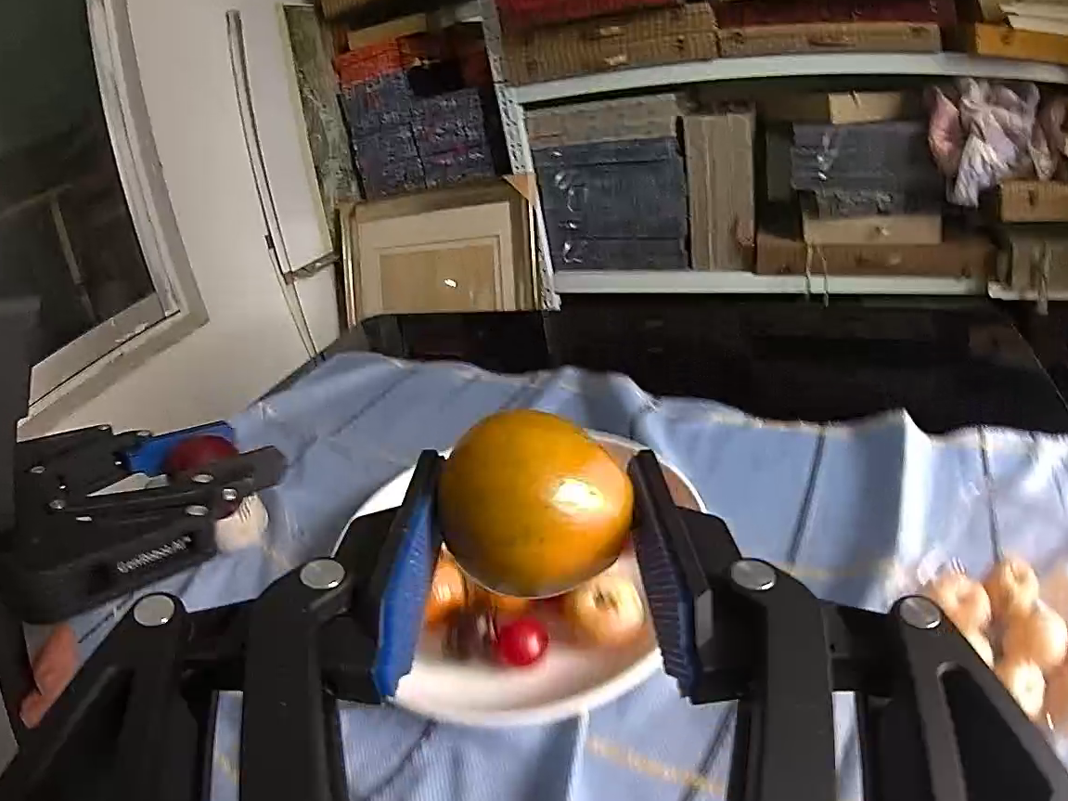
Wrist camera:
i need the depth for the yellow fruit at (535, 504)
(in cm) 9.8 cm.
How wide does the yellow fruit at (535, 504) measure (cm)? 3.7 cm.
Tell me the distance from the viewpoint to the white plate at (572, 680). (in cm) 27.5 cm.
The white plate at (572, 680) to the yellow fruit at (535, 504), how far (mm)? 245 mm.
